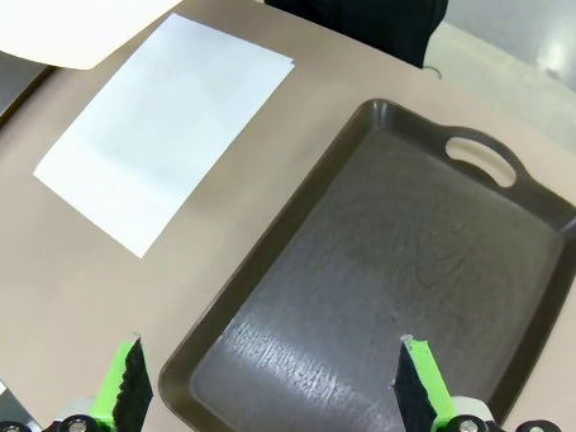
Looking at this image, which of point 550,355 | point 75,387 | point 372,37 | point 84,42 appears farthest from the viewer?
point 372,37

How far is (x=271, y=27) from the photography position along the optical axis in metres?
0.583

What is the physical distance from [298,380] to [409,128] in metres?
0.289

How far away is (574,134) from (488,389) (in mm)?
1476

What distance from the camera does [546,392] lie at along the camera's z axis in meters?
0.379

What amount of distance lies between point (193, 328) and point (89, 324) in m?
0.129

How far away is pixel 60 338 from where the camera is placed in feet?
1.455

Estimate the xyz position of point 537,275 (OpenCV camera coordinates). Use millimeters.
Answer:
(256, 61, 419)

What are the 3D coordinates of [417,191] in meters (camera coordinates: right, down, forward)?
(0.135, -0.025, 0.467)

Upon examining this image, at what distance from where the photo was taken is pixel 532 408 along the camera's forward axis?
0.375m

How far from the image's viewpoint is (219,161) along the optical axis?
1.667 ft

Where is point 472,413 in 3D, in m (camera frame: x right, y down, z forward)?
(0.043, 0.046, 0.093)

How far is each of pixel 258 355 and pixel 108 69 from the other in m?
0.440

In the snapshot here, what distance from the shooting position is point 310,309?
43.0cm

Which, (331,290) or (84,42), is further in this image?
(331,290)

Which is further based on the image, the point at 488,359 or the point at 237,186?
the point at 237,186

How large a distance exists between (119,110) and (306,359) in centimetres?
38.5

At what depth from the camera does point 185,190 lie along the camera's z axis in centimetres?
49.8

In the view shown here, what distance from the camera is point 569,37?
1651 mm

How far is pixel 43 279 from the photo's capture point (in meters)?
0.473

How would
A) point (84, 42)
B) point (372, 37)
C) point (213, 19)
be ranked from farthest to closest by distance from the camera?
point (372, 37)
point (213, 19)
point (84, 42)

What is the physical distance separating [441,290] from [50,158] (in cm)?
49.5

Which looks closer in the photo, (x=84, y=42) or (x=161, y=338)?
(x=84, y=42)
